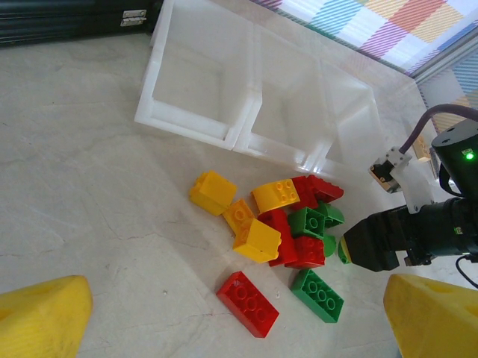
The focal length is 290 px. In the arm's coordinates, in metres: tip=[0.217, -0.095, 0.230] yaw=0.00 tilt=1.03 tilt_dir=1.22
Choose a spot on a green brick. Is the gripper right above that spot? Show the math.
Green brick: at (311, 290)
Where the gripper would land: (115, 318)
Gap right in the picture ≈ 0.219 m
Gap up in the picture ≈ 0.034 m
Picture right, in the arm's axes = (cos(yaw), sin(yaw)) = (cos(0.00), sin(0.00)) = (1.000, 0.000)
Picture up, in the arm's axes = (-sin(yaw), cos(yaw)) = (0.000, 1.000)
Move = gap right · picture right + gap up · picture up = 0.219 · (1.000, 0.000) + 0.034 · (0.000, 1.000) = (0.219, 0.034) m
Target = tip + move = (0.217, -0.095) + (0.219, 0.034) = (0.436, -0.061) m
Distance to move = √(0.219² + 0.034²) = 0.222 m
Lined up (within 0.02 m)? 0.222 ≥ 0.02, so no
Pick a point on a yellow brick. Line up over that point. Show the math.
Yellow brick: at (213, 192)
Where the gripper would land: (115, 318)
Gap right in the picture ≈ 0.075 m
Gap up in the picture ≈ 0.127 m
Picture right, in the arm's axes = (cos(yaw), sin(yaw)) = (cos(0.00), sin(0.00)) = (1.000, 0.000)
Picture up, in the arm's axes = (-sin(yaw), cos(yaw)) = (0.000, 1.000)
Move = gap right · picture right + gap up · picture up = 0.075 · (1.000, 0.000) + 0.127 · (0.000, 1.000) = (0.075, 0.127) m
Target = tip + move = (0.217, -0.095) + (0.075, 0.127) = (0.292, 0.032) m
Distance to move = √(0.075² + 0.127²) = 0.147 m
Lined up before the move (within 0.02 m)? 0.147 ≥ 0.02, so no
